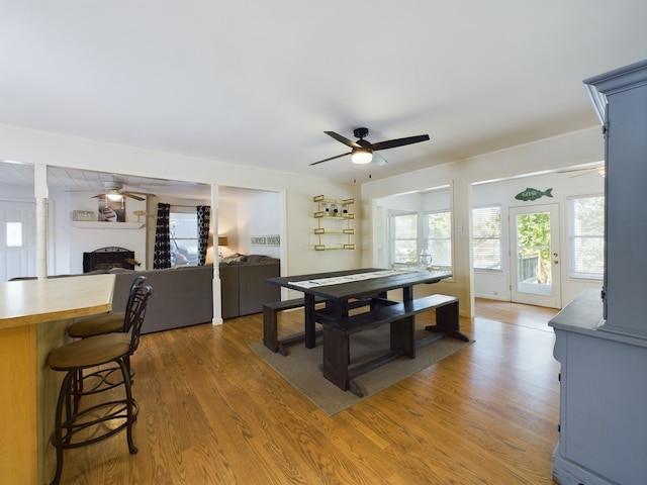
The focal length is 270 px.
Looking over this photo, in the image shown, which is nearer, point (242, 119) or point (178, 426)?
point (178, 426)

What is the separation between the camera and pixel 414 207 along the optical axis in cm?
656

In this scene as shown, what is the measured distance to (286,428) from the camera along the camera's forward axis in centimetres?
172

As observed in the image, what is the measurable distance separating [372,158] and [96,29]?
7.61ft

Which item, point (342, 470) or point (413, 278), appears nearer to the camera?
point (342, 470)

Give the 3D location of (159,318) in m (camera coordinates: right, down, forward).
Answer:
(-2.20, 1.02, 3.61)

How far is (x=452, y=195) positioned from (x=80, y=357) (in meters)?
4.55

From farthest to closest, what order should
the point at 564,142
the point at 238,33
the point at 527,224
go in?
the point at 527,224
the point at 564,142
the point at 238,33

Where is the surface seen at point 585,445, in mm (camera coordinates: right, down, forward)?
(1226, 947, 1257)

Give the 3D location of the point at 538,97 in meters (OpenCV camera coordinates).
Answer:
(1.84, -1.25, 2.31)

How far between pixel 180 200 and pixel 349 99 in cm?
622

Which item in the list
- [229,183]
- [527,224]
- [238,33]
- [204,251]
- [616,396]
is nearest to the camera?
[616,396]

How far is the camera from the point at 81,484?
1.33 m

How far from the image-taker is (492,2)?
54.4 inches

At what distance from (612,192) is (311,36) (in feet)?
5.65

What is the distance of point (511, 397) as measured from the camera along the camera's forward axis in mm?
2020

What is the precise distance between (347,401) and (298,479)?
2.36ft

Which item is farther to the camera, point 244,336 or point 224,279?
point 224,279

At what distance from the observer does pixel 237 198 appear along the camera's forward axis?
284 inches

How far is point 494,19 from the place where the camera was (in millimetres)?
1489

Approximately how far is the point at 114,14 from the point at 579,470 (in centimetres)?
324

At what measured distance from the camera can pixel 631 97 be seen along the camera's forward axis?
114 centimetres

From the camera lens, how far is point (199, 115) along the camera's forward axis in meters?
2.58
